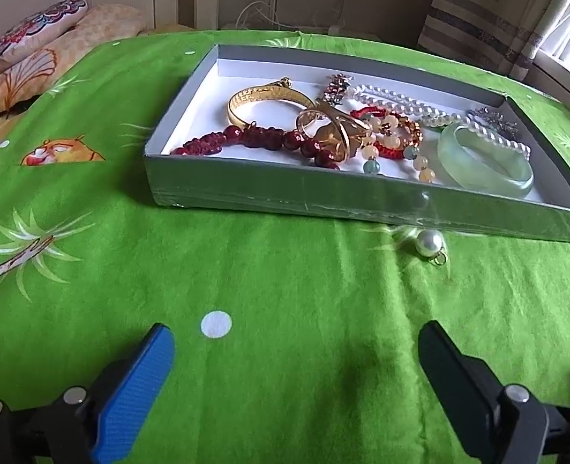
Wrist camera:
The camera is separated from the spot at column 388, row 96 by 0.27 metres.
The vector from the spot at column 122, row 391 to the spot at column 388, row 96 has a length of 0.29 metres.
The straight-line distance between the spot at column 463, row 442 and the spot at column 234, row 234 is 0.13 metres.
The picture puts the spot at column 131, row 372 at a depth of 0.08 metres.
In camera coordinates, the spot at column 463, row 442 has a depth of 0.07 metres.
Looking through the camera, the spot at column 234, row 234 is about 0.16 metres away.
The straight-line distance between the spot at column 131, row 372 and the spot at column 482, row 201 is 0.17 metres.
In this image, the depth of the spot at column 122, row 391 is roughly 0.07 metres.
